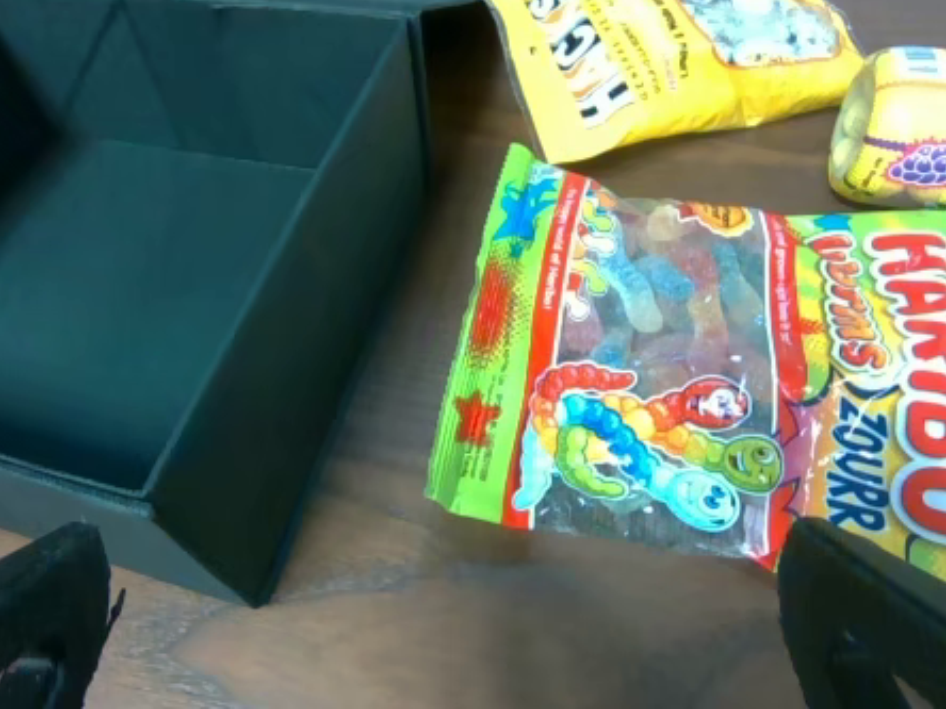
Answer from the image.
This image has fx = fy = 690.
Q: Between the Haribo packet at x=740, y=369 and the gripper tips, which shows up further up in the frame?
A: The Haribo packet at x=740, y=369 is further up in the frame.
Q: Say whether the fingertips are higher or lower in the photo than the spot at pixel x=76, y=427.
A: In the photo, the fingertips appear lower than the spot at pixel x=76, y=427.
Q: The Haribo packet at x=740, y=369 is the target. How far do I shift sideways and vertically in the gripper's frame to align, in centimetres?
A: It's 9.2 centimetres right and 2.8 centimetres down in the gripper's frame.
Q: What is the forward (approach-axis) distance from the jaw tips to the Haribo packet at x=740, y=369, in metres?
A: 0.113 metres from the fingertips.
